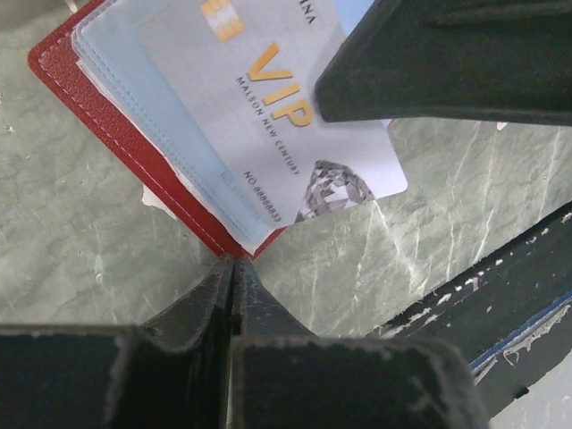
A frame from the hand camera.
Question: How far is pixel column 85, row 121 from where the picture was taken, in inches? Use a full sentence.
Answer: The camera sees pixel column 85, row 121 at a depth of 4.6 inches.

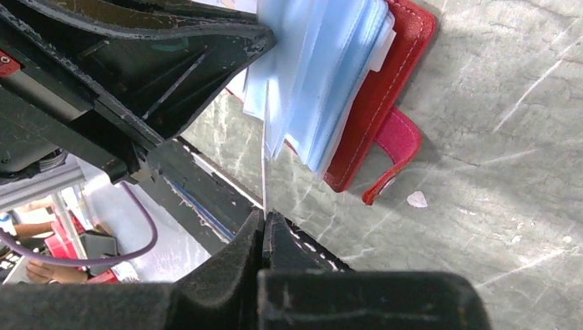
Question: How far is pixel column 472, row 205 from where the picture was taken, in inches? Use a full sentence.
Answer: The camera sees pixel column 472, row 205 at a depth of 6.1 inches.

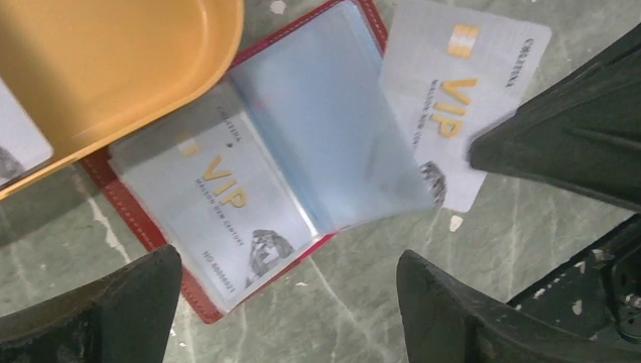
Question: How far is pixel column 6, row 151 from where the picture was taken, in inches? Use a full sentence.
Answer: The camera sees pixel column 6, row 151 at a depth of 5.9 inches.

